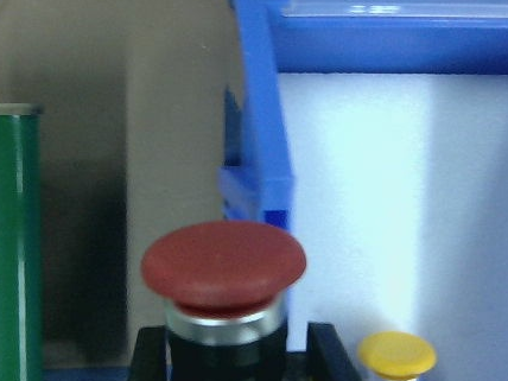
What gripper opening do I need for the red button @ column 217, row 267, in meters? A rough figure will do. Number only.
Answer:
0.04
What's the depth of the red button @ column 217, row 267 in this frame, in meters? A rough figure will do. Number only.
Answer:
0.13
